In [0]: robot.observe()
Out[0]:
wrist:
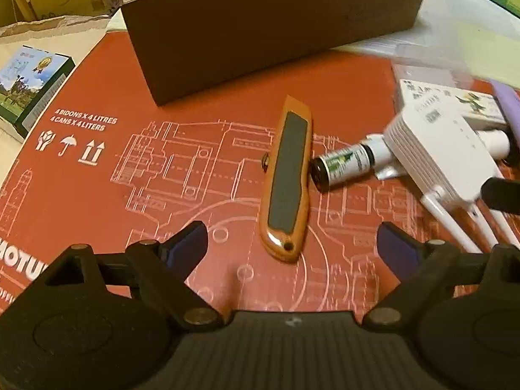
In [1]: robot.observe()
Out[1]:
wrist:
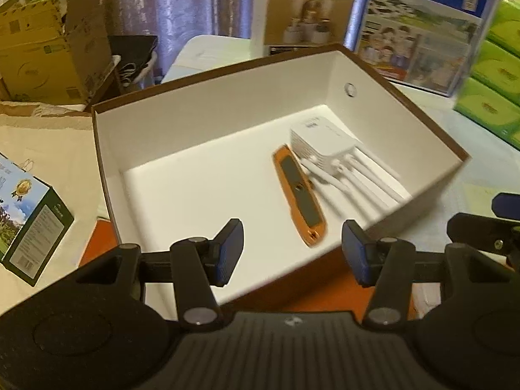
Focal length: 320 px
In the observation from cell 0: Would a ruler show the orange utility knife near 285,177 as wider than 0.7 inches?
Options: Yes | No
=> Yes
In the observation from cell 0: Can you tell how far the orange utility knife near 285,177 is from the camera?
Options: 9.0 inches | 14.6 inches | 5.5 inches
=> 9.0 inches
